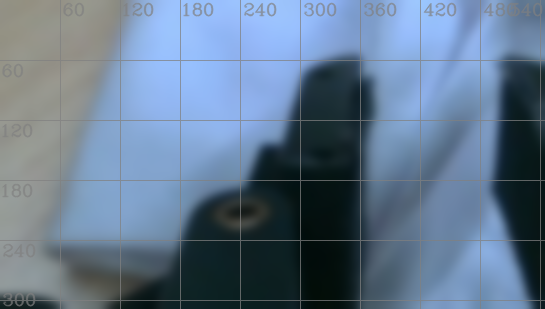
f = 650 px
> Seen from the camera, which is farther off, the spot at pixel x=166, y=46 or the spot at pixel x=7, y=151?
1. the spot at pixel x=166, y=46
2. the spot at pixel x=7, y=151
2
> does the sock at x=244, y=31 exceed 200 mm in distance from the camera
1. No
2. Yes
1
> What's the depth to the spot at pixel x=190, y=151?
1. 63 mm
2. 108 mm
2
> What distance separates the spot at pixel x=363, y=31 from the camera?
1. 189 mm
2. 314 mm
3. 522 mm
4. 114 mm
4
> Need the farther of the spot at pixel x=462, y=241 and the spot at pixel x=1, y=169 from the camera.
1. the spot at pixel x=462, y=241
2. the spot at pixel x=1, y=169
2
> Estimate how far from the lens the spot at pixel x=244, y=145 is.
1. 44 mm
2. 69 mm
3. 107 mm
3
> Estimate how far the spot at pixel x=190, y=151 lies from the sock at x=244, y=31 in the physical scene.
23 mm
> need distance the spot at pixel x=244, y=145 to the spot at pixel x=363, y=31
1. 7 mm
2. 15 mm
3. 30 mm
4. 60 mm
3
